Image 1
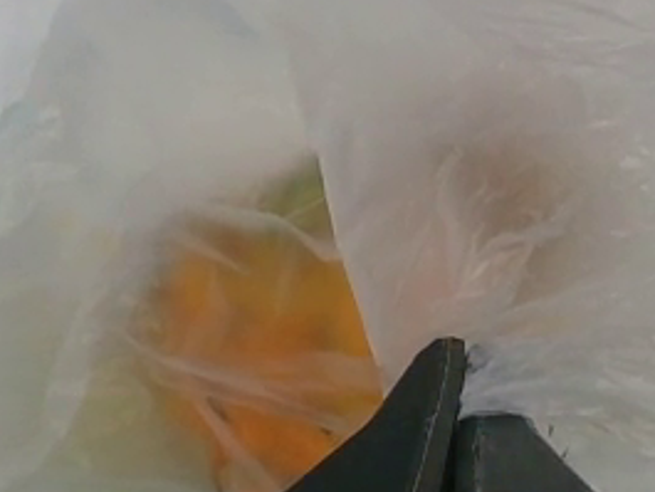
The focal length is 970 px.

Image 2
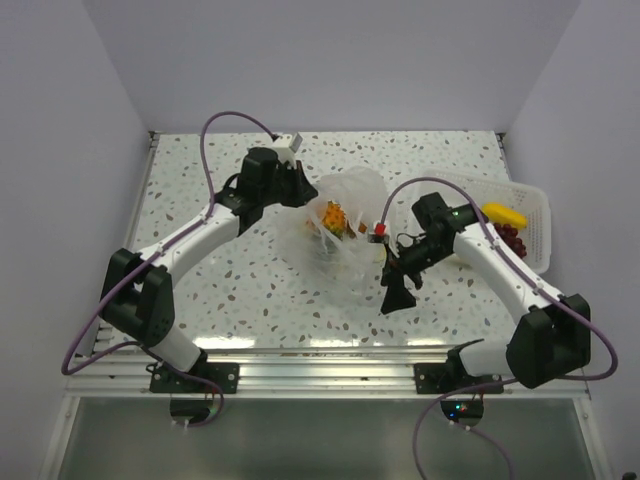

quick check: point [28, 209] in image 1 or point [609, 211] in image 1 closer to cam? Point [609, 211] in image 1
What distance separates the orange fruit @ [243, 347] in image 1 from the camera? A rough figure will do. 28 cm
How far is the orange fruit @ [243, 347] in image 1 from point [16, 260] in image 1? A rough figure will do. 8 cm
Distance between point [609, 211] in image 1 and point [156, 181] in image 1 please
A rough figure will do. 16 cm
